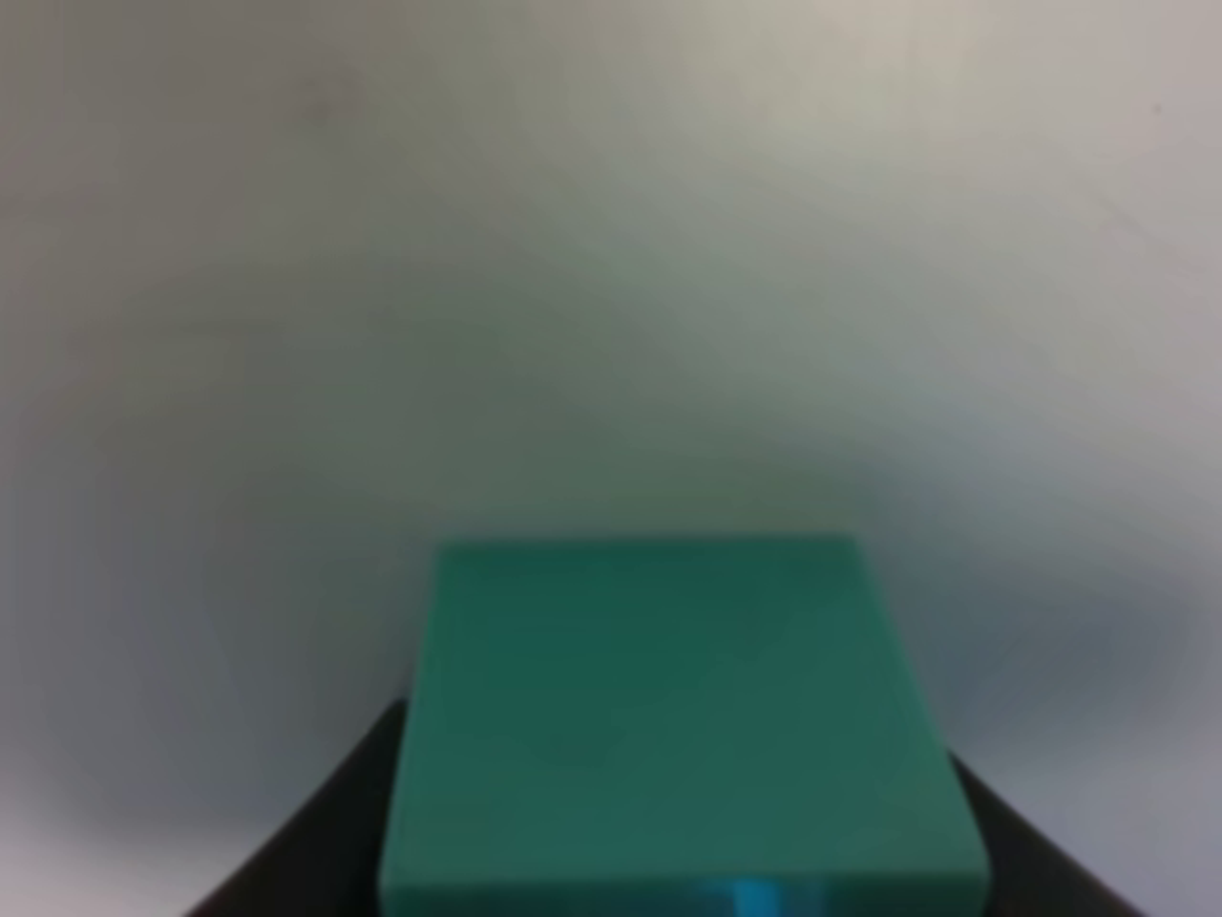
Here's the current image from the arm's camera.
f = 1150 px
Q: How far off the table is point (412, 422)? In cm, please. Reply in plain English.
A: Relative to the table, the height of point (412, 422) is 0.0 centimeters.
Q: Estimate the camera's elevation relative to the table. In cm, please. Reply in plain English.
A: The lens's height over the table is 9.6 centimeters.
